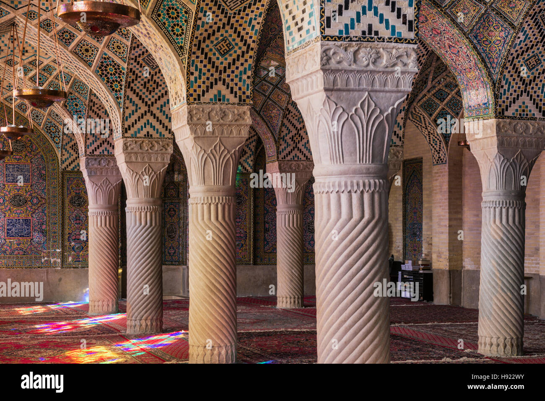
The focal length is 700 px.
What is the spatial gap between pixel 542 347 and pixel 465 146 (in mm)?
5111

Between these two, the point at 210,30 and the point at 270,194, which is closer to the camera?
the point at 210,30

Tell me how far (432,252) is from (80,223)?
24.0 feet

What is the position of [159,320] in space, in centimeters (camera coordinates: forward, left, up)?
(900, 144, -154)

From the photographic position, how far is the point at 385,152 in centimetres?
418

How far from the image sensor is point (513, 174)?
7.52 m

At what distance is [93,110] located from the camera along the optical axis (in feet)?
37.3

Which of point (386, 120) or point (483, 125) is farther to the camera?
point (483, 125)

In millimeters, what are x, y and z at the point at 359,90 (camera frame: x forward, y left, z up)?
(4121, -511, 647)

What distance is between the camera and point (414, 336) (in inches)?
357

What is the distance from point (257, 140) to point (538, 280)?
6778mm

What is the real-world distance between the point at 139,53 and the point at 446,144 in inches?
271

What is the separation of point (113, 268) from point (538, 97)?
7.10 m

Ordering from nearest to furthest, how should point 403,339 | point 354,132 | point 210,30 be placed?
point 354,132 < point 210,30 < point 403,339

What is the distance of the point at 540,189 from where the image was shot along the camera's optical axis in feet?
37.1

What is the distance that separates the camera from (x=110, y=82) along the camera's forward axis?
9234 mm

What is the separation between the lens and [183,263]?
15.8m

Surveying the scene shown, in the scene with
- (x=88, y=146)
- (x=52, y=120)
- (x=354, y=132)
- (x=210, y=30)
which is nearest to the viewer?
(x=354, y=132)

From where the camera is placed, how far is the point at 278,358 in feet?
24.4

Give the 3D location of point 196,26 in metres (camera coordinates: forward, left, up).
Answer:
(6.84, 0.74, 1.70)

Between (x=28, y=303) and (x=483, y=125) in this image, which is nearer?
(x=483, y=125)

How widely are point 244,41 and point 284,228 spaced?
6.01m

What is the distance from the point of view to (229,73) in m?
6.97
